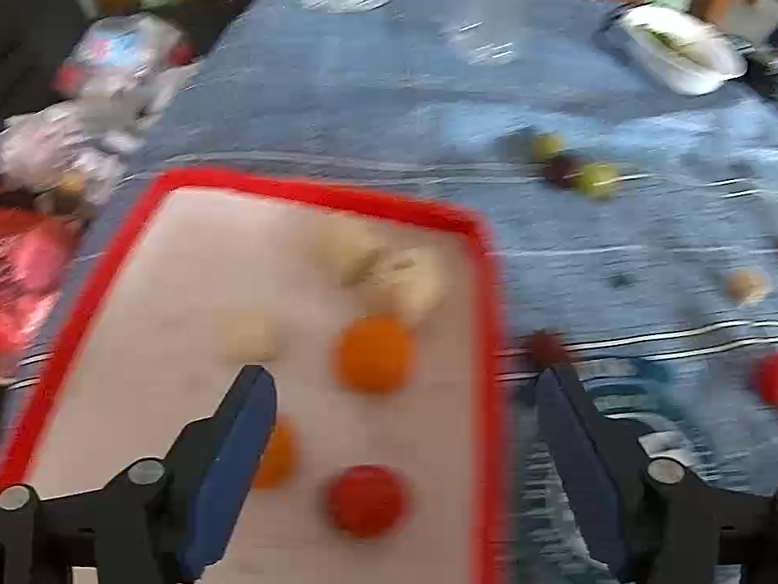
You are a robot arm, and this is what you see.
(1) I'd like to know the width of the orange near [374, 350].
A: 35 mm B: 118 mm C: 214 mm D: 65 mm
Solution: A
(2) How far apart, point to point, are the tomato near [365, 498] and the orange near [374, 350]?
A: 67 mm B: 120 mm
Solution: A
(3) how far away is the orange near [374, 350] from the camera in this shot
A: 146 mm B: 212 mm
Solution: B
